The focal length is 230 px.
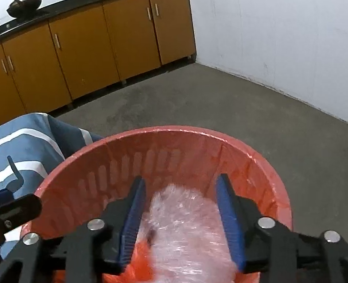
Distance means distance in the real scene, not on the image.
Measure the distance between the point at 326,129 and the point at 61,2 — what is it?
224.2cm

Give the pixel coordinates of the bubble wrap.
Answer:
(185, 249)

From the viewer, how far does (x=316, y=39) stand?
2.988 feet

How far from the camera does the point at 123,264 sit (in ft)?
0.220

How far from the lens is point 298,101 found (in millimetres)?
1220

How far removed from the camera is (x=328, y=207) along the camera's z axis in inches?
25.13

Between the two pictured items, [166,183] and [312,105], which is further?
[312,105]

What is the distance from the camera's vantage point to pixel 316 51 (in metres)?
0.945

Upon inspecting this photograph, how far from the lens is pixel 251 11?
1.192m

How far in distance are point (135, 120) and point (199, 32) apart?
3.297ft

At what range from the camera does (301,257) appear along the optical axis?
0.207 feet

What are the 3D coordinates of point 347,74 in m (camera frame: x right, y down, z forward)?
(0.872, -0.321, 0.844)

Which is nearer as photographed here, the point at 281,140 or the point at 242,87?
the point at 281,140

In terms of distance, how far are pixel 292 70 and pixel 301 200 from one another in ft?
2.699

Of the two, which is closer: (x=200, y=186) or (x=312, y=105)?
(x=200, y=186)

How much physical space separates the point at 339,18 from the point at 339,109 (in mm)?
489

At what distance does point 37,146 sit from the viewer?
1.161ft

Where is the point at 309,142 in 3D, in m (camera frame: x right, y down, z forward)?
(0.636, 0.017, 0.919)
